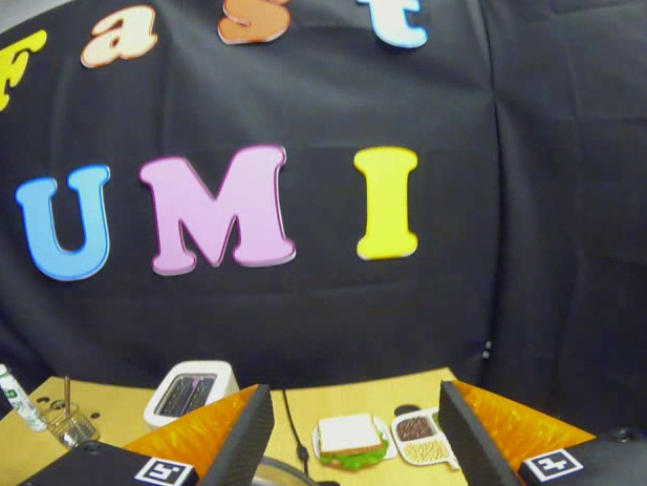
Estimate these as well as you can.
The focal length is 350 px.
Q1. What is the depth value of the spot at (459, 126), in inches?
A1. That's 32.4 inches.

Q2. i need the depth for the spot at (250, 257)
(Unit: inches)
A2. About 30.8 inches.

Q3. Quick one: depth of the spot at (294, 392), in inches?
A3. I'd say 28.5 inches.

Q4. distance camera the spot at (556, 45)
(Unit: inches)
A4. Roughly 23.2 inches.

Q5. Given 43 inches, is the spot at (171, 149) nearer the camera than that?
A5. yes

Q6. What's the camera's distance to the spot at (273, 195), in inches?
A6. Approximately 30.2 inches.

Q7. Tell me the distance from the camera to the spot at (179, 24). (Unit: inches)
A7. It's 25.3 inches away.

